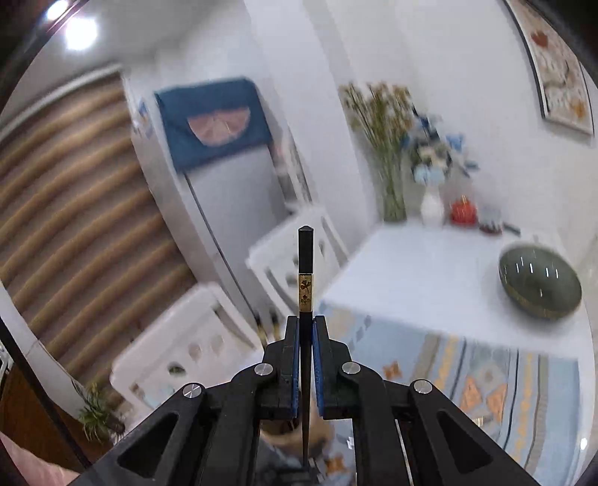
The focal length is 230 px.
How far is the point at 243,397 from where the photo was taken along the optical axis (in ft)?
0.21

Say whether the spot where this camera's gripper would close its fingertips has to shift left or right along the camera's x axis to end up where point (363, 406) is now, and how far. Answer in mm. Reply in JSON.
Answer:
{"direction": "right", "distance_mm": 18}

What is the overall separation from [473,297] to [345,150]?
24.37 inches

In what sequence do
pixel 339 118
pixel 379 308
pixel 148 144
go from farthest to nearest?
pixel 148 144 > pixel 339 118 > pixel 379 308

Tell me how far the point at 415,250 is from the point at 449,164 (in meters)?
0.34

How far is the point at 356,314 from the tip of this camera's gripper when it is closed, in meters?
0.44

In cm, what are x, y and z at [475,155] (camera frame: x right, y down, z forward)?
(62.4, -39.3, 57.8)

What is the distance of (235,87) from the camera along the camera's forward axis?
868 mm

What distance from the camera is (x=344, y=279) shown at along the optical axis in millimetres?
676

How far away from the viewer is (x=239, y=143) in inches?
38.71

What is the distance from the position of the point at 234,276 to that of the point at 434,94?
119.8 cm

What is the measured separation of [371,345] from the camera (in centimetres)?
45.6

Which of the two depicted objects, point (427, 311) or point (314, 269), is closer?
point (427, 311)

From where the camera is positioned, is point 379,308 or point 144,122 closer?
point 379,308

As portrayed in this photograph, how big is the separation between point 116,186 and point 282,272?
1.34 m

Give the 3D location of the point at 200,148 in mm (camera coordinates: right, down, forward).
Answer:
(-435, -508, 842)

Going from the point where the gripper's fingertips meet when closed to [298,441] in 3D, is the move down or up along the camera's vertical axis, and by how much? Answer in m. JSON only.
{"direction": "down", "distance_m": 0.186}

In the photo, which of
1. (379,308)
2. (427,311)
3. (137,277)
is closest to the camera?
(427,311)

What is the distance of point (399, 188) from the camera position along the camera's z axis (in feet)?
2.64

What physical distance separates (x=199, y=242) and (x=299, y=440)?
3.217 ft

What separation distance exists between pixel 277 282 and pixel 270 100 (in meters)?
0.96

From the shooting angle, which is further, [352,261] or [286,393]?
[352,261]

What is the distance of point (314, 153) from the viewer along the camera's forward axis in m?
0.82

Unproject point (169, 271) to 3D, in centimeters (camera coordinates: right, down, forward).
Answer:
(-94.8, 4.7, 147.1)

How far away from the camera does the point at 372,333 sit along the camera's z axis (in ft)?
1.58

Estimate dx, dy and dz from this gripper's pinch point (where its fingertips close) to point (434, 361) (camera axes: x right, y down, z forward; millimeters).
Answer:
(261, 153, 239)

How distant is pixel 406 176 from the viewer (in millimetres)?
782
